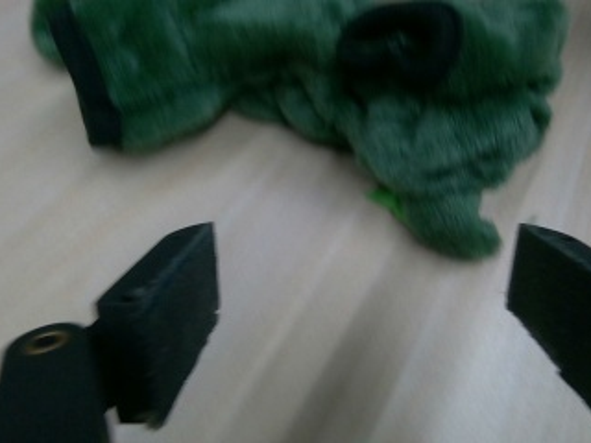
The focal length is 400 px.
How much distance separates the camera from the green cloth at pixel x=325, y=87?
0.159 m
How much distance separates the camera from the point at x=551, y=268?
0.077 m
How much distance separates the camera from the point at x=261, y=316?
0.146 m
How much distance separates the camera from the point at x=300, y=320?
0.145 m
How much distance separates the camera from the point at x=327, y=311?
0.147 m
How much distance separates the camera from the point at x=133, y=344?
0.066 m
